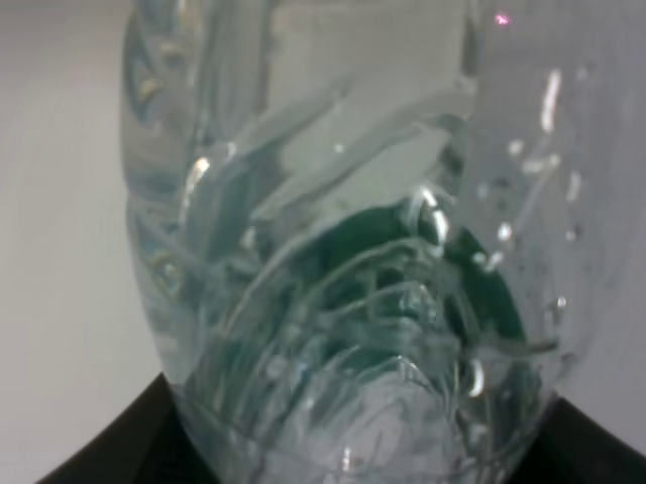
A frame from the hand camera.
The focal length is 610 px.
Seen from the camera, the surface at <27, 200> lies at a depth of 184 mm.
The depth of the surface at <132, 431> is 98 mm.
Looking at the surface at <160, 395> and the surface at <7, 18>, the camera sits closer to the surface at <160, 395>.
The camera sees the surface at <22, 192> at a depth of 182 mm.
The camera is separated from the surface at <9, 71> by 166 mm.
The surface at <6, 230> lies at roughly 182 mm from the camera.
